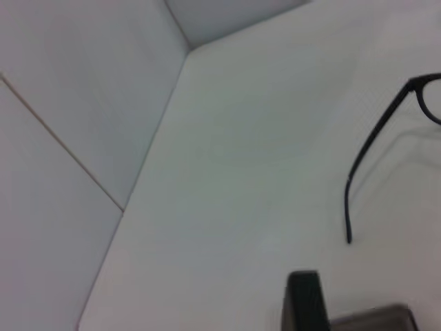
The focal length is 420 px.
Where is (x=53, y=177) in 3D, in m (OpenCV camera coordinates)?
(-0.153, 0.009, 0.401)

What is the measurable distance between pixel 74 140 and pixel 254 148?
0.19m

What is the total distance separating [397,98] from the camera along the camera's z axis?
35.5 cm

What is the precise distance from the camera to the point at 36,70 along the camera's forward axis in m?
0.41

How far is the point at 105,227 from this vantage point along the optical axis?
1.498ft

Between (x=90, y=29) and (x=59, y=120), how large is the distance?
141 mm

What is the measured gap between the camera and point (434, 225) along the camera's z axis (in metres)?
0.31

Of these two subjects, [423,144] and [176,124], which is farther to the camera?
[176,124]

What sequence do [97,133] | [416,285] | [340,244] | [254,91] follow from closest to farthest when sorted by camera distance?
1. [416,285]
2. [340,244]
3. [97,133]
4. [254,91]

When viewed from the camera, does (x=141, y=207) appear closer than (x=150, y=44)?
Yes

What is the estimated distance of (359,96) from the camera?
1.491 ft

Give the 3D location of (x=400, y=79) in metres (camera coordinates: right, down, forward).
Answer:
(0.194, -0.092, 0.444)

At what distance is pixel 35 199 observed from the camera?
375 millimetres

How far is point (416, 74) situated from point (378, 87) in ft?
0.12

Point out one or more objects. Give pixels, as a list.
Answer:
- case [303,303]

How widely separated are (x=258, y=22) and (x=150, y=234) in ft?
1.44

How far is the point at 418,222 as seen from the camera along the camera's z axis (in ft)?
1.04

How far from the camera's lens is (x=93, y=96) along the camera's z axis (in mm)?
479
